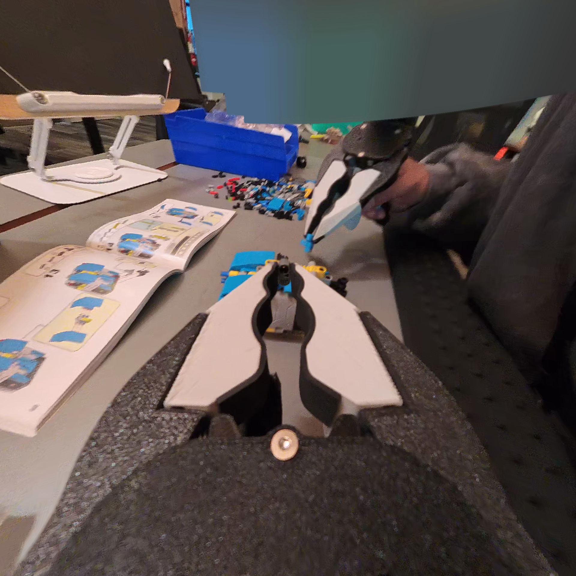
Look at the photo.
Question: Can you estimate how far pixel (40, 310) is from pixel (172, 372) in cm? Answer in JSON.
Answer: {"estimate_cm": 22.8}

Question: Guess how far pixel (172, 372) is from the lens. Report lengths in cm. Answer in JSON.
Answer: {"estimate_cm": 7.1}

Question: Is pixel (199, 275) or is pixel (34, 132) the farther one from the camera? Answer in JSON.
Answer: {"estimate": "pixel (34, 132)"}

